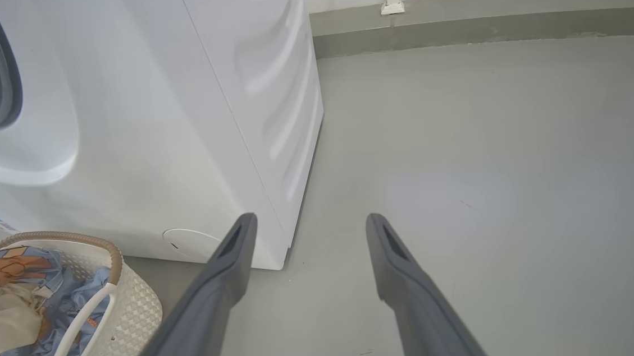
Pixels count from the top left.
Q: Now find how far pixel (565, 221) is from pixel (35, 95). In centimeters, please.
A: Around 62.5 centimeters.
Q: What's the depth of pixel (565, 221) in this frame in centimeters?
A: Around 38.6 centimeters.
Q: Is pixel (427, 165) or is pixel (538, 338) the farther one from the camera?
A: Pixel (427, 165).
